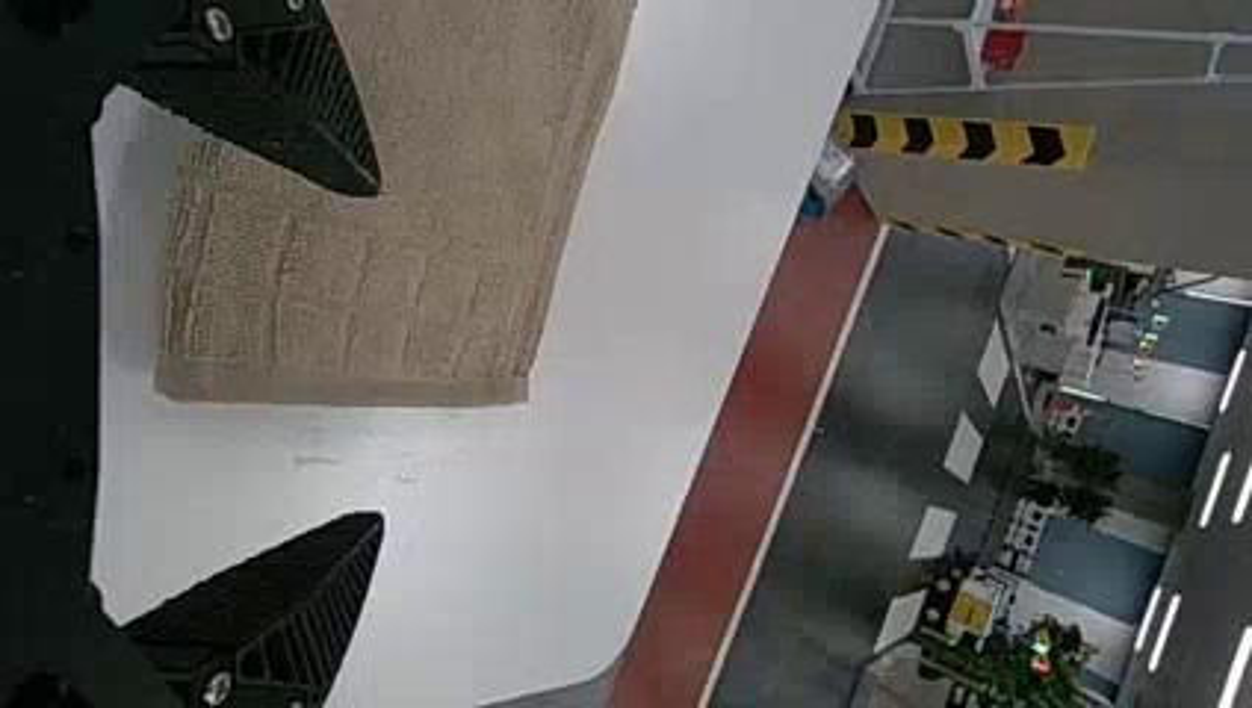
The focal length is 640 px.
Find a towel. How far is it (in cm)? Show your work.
Position in the image: (426, 281)
Edge pixels: (166, 196), (570, 204)
Size in the image = √((570 − 166)² + (204 − 196)²) = 404 px
Physical size ≈ 16.8 cm
Distance = focal length × physical size ÷ size in the image = 640 × 16.8 ÷ 404 = 26.6 cm
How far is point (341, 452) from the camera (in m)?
0.276
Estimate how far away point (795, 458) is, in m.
3.058
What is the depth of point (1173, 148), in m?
1.723
